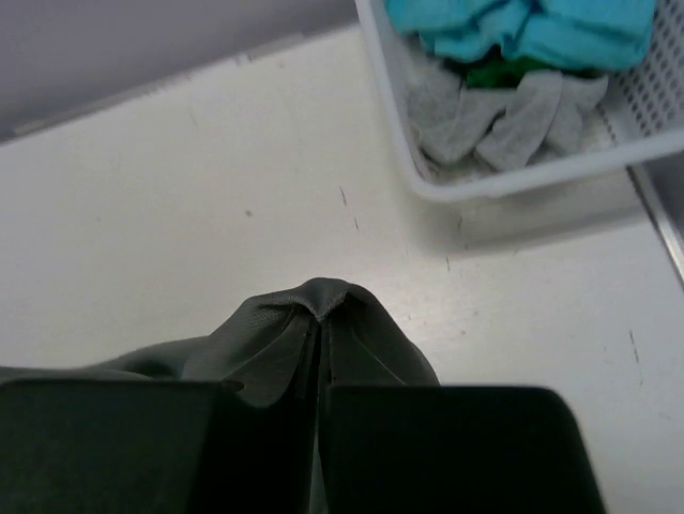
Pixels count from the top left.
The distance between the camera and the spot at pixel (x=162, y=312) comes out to 469 mm.
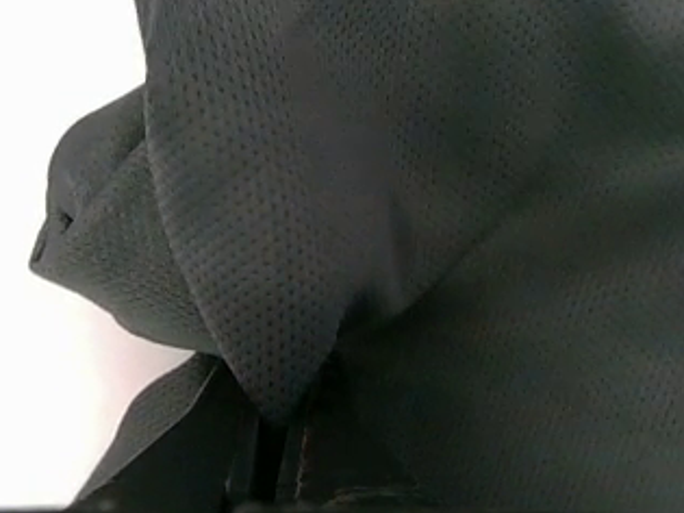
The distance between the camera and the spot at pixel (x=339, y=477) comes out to 88 mm.
